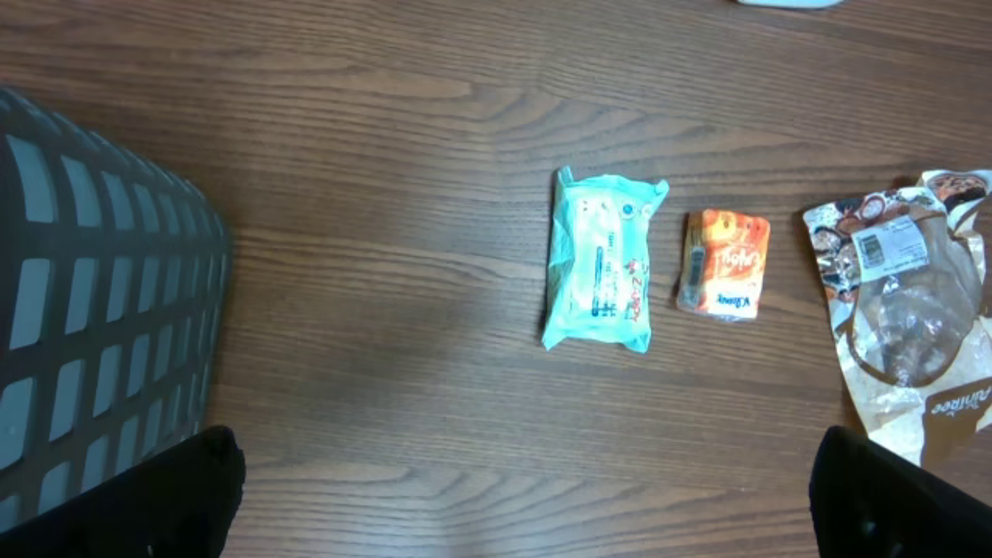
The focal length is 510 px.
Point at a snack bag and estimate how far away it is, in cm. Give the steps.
Position in the image: (724, 256)
Edges: (715, 316), (731, 212)
Span in pixels = sqrt((731 - 715)**2 + (316 - 212)**2) = 105 px
Actual span ~ 7.5 cm
Distance from the camera = focal length * actual span / span in pixels = 510 * 7.5 / 105 = 36.4 cm
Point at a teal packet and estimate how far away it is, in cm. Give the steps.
Position in the image: (608, 203)
Edges: (593, 338), (613, 176)
Span in pixels = sqrt((613 - 593)**2 + (338 - 176)**2) = 163 px
Actual span ~ 11.5 cm
Distance from the camera = focal length * actual span / span in pixels = 510 * 11.5 / 163 = 36.0 cm
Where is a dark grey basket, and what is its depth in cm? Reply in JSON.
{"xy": [115, 248], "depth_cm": 17.9}
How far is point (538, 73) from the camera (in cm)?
36.5
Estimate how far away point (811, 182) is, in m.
0.393
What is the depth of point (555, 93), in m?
0.368
